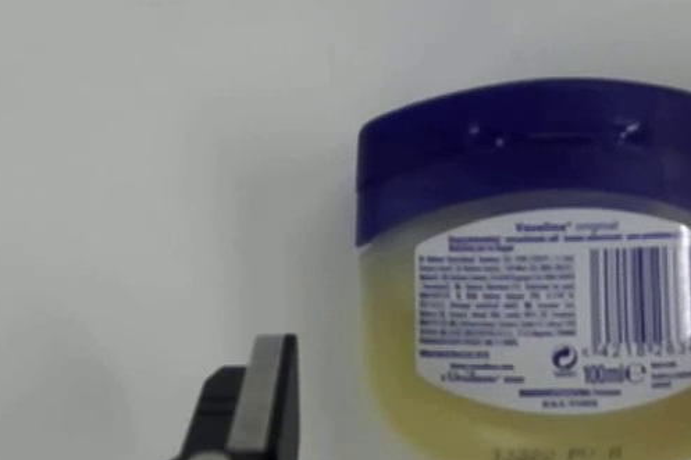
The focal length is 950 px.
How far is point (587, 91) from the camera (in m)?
0.157
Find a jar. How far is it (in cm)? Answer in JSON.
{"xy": [549, 189], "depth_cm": 15.8}
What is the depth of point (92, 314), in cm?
21.0
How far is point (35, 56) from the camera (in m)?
0.208
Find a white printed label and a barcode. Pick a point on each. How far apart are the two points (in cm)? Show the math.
White printed label: pixel (567, 293), depth ≈ 15.9 cm
Barcode: pixel (648, 318), depth ≈ 15.9 cm
Offset in the image plane ≈ 1.4 cm
Depth offset = 15.9 − 15.9 = 0.0 cm
Distance = √(offset in the image plane² + depth offset²) = √(1.4² + 0.0²) = 1.4 cm
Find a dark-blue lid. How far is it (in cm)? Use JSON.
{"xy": [586, 134], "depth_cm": 15.7}
